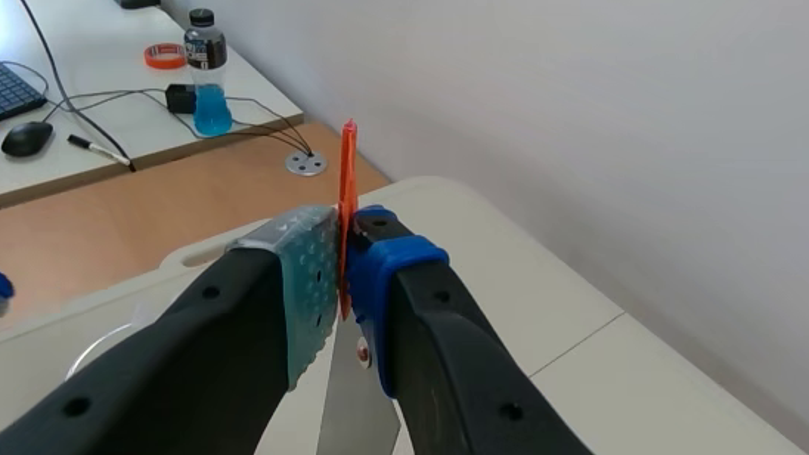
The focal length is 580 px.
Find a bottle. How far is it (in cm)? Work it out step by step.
Position in the image: (205, 45)
Edges: (202, 9), (213, 135)
Span in the image = √((213 − 202)² + (135 − 9)²) = 126 px
True span ≈ 22.8 cm
Depth = focal length × true span ÷ span in the image = 580 × 22.8 ÷ 126 = 105.0 cm
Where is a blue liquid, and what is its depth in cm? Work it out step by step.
Position in the image: (211, 114)
Edges: (213, 84), (213, 135)
Span in the image = 135 − 84 = 51 px
True span ≈ 9.2 cm
Depth = focal length × true span ÷ span in the image = 580 × 9.2 ÷ 51 = 104.6 cm
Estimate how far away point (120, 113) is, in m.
1.096
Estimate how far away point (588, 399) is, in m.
0.463
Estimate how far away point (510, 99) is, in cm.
75.1
